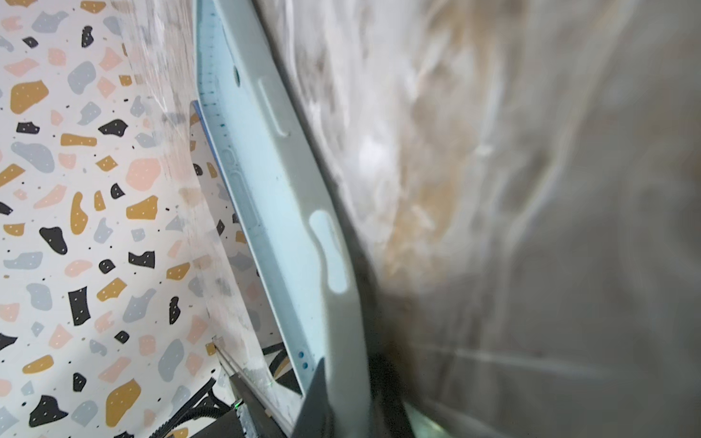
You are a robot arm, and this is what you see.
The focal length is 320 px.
How far away from the viewer does point (39, 92) sit? Answer: 53.6 centimetres
What distance separates point (327, 93) from the camera? Answer: 7.9 centimetres
What is the distance between the camera and point (321, 78)? Answer: 7.9 centimetres
Would you say point (325, 213) or point (171, 102) is farther from the camera? Answer: Point (171, 102)
depth from camera for point (455, 91) Answer: 4.9 centimetres
What is the depth value of point (263, 5)? Answer: 9.2 centimetres
